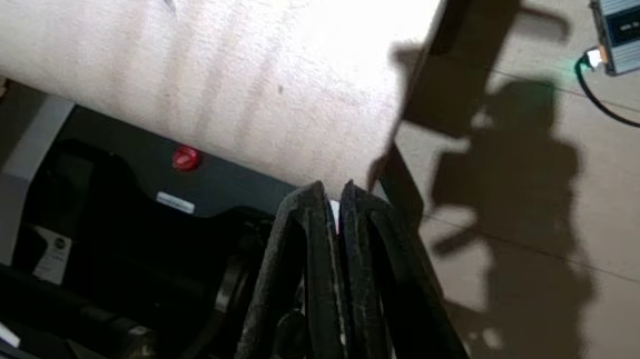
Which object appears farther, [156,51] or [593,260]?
[593,260]

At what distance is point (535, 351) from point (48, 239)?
62.9 centimetres

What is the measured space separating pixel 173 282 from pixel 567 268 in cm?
49.0

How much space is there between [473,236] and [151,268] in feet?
1.34

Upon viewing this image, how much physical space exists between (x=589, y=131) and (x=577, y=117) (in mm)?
23

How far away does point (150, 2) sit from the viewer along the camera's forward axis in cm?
19.4

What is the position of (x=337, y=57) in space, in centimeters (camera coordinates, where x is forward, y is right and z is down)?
(18.8, 0.4, -3.1)

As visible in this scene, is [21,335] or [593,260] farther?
[593,260]

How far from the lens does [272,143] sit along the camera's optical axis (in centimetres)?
20.1

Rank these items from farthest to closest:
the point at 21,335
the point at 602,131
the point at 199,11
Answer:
the point at 602,131 > the point at 21,335 > the point at 199,11

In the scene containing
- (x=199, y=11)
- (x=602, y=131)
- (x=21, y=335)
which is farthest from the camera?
(x=602, y=131)

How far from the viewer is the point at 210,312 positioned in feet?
2.57

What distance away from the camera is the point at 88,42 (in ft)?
0.66

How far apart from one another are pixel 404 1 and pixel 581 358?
865 millimetres

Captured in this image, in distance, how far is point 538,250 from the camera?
92.0 cm

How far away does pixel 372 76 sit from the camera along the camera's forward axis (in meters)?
0.19

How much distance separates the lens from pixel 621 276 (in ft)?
2.98

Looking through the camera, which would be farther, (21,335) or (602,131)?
(602,131)

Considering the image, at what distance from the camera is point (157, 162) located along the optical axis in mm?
730

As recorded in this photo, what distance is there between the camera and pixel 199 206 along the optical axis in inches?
28.91

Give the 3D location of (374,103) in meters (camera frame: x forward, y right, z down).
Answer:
(0.190, 0.013, -0.019)

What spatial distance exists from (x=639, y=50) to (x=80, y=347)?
699 millimetres

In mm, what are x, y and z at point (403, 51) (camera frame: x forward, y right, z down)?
(185, 20, -32)
